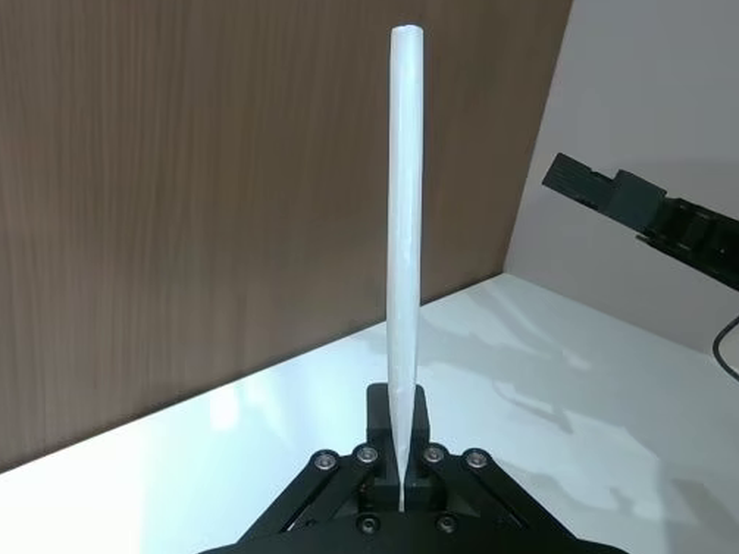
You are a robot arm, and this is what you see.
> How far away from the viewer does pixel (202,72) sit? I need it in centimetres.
Roughly 38.2 centimetres
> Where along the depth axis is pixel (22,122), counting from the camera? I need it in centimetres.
Roughly 31.3 centimetres
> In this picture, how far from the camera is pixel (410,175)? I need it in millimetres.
Roughly 153 millimetres
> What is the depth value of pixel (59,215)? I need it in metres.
Roughly 0.348 metres
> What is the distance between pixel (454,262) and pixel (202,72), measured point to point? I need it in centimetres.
Roughly 45.7 centimetres
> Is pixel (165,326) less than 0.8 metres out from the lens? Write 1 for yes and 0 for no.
1
